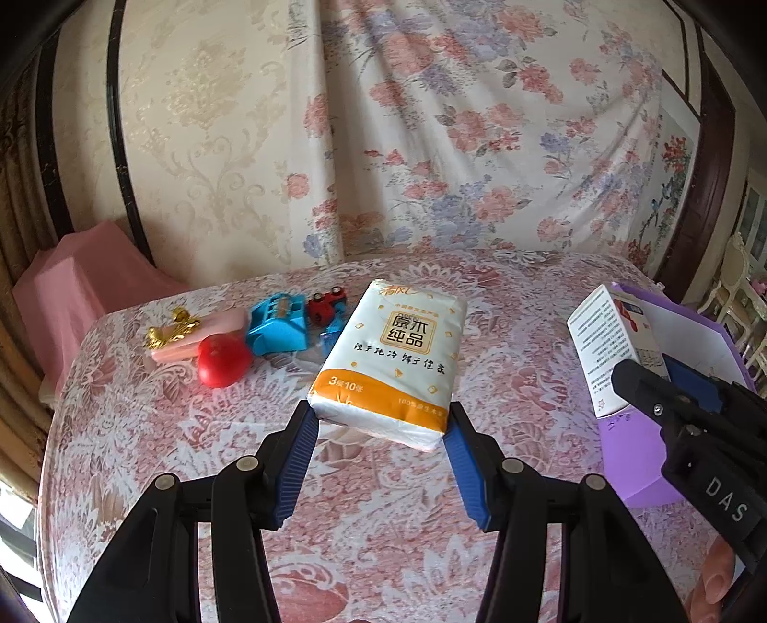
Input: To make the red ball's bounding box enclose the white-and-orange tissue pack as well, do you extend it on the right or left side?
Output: right
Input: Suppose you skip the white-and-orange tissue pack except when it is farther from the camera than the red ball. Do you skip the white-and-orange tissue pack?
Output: yes
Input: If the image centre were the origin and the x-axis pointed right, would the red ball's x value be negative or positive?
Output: negative
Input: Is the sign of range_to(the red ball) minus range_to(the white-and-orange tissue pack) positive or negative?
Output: positive
